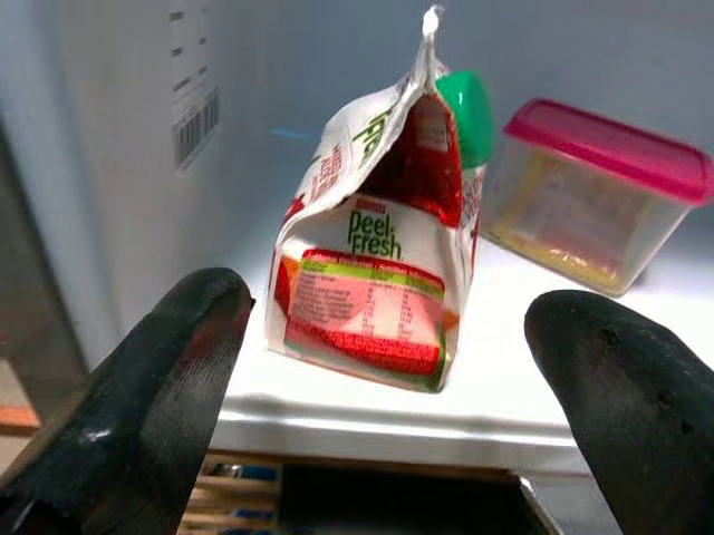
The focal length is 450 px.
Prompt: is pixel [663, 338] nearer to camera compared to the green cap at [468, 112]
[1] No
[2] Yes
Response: 2

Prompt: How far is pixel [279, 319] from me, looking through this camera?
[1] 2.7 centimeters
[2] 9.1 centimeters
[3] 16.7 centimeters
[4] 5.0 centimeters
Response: 3

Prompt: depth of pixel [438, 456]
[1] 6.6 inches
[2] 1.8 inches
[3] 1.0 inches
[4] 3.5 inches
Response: 1

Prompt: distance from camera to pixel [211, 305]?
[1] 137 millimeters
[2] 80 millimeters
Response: 2

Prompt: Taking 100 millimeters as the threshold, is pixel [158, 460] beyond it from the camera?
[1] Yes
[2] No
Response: 2

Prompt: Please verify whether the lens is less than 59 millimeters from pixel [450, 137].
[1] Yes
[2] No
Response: 2

